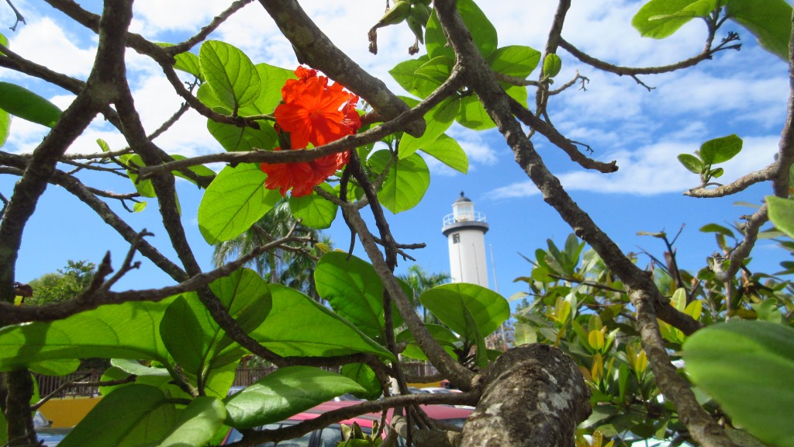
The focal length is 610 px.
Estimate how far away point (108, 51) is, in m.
0.57
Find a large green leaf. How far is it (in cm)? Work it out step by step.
Location: (309, 328)
Endpoints: (268, 316), (392, 355)
Apparent span = √((392 - 268)² + (355 - 316)²) = 130 px
Physical span ≈ 13.9 cm
Depth = focal length × physical span / apparent span = 610 × 13.9 / 130 = 65.2 cm
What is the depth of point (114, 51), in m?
0.57
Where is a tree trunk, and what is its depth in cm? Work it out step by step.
Location: (529, 401)
Endpoints: (460, 444), (581, 374)
Apparent span = √((581 - 460)² + (444 - 374)²) = 140 px
Physical span ≈ 13.1 cm
Depth = focal length × physical span / apparent span = 610 × 13.1 / 140 = 57.1 cm
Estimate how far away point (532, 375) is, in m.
0.60
